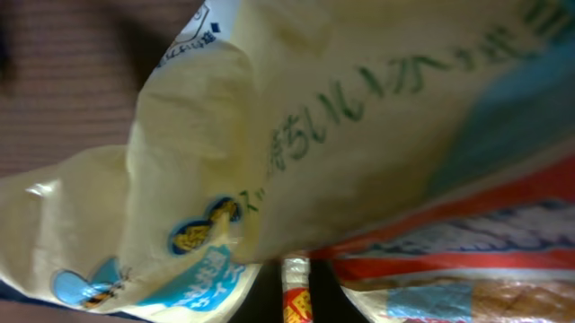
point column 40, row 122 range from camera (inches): 4.2
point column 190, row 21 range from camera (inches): 3.3
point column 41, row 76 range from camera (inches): 3.9
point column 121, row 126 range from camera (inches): 4.1
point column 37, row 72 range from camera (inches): 3.8
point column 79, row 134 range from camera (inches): 4.2
